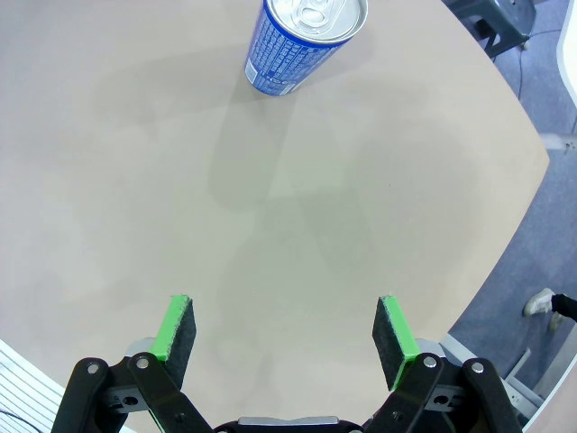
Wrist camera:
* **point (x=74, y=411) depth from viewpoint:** 60 millimetres.
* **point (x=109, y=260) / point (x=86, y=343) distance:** 98 millimetres.
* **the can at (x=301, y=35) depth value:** 138 millimetres.
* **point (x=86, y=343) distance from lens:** 265 millimetres.
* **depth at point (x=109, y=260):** 258 millimetres.
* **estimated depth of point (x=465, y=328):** 1452 millimetres.
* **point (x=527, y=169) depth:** 336 millimetres.
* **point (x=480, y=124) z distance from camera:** 309 millimetres.
